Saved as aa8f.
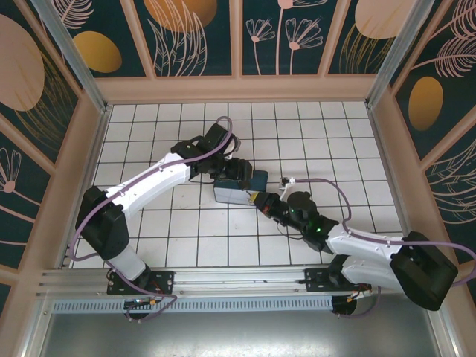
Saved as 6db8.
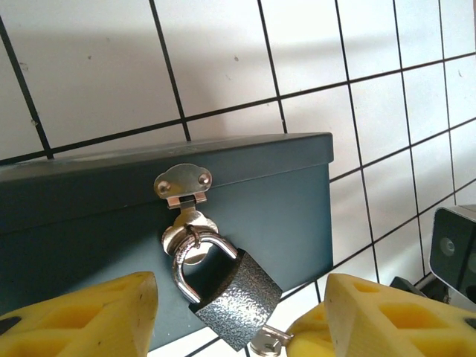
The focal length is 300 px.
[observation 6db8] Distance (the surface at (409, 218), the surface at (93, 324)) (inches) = 17.3
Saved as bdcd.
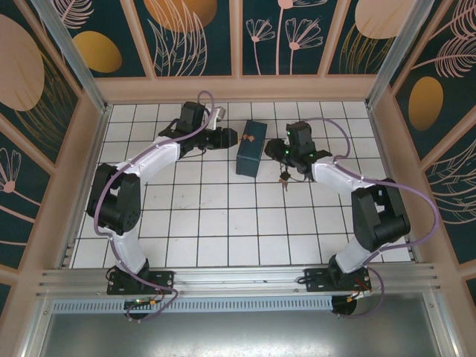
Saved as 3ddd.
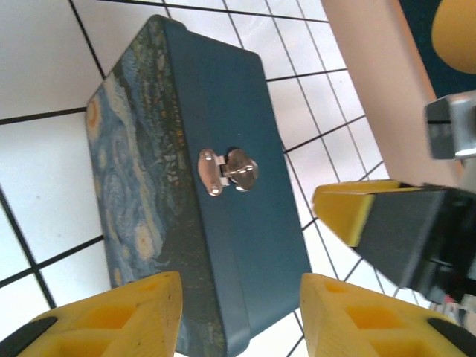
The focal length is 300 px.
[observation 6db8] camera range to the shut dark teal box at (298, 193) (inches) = 5.6
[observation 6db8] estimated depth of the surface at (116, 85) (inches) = 8.5
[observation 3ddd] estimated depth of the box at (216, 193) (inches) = 5.5
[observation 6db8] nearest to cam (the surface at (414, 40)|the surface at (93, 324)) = surface at (93, 324)
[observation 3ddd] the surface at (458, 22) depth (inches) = 19.9
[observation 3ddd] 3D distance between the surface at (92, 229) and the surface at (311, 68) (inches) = 16.7
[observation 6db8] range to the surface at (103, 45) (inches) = 8.3
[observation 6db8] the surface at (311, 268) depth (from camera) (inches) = 6.1
